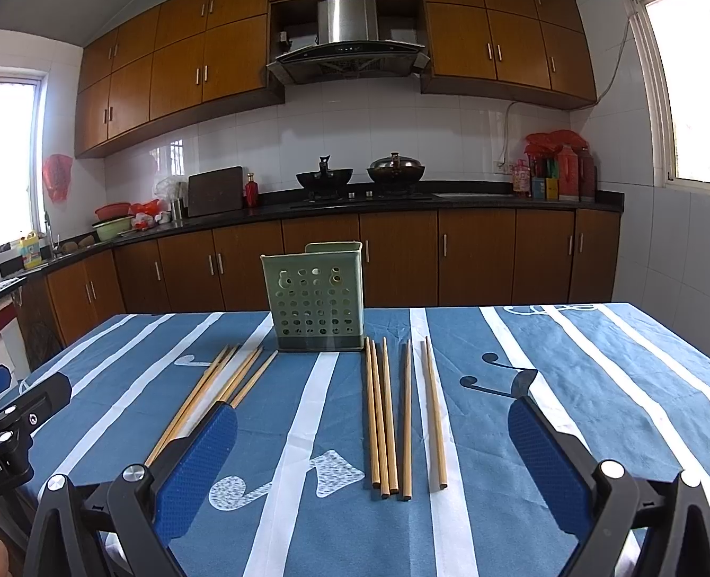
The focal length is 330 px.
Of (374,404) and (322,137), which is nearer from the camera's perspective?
(374,404)

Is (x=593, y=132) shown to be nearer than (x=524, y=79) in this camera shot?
No

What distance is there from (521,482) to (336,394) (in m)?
0.216

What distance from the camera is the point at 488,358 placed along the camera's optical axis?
1.311 ft

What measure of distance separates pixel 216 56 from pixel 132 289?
1.457 metres

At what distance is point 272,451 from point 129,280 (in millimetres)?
1891

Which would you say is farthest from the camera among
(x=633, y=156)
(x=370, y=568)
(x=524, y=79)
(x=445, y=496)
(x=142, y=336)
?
(x=524, y=79)

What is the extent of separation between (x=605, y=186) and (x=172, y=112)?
2.645 metres

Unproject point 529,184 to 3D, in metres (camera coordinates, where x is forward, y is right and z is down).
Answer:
(1.801, 1.091, -0.678)

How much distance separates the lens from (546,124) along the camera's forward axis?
1.773 m

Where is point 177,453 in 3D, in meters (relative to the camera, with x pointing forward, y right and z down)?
(0.073, -0.050, 0.045)

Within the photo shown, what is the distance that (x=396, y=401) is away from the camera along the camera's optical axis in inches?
13.06

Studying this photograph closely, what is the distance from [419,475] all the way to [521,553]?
10.9 cm

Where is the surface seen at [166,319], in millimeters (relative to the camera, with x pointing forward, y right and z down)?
(605, -398, 58)

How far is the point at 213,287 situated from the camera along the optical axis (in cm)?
162.7

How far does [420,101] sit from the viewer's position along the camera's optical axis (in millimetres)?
1808

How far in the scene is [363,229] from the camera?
1515mm

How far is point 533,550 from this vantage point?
5.68 inches

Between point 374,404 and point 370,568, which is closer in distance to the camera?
point 370,568

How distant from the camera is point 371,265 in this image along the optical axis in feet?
5.133

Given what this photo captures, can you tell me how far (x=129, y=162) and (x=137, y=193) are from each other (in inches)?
10.86

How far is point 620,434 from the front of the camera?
0.717 feet

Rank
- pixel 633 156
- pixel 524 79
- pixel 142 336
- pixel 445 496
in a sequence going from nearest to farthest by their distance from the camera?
pixel 445 496, pixel 142 336, pixel 633 156, pixel 524 79
